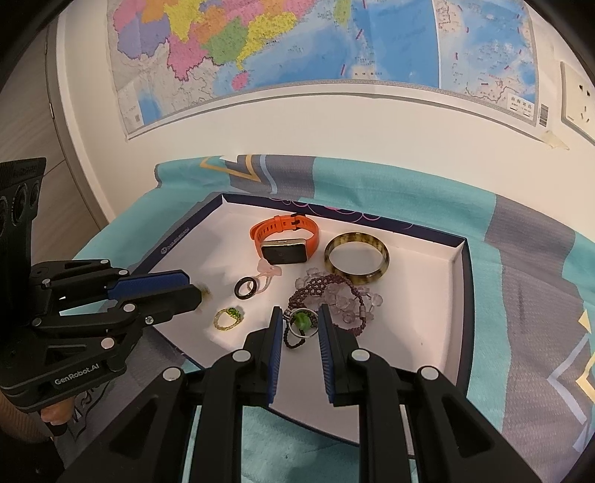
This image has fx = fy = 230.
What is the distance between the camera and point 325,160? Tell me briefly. It's 29.4 centimetres away.
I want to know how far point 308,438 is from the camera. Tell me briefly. Point 308,438 sits about 10.9 centimetres away.
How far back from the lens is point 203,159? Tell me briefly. The depth is 39.3 centimetres.
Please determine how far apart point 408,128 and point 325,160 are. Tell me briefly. About 12.3 centimetres, straight-line.
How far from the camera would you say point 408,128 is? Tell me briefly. Depth: 22.0 centimetres.
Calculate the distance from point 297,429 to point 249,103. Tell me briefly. approx 39.6 centimetres
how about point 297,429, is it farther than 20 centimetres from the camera No
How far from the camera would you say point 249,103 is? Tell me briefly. Roughly 28.9 centimetres from the viewpoint.
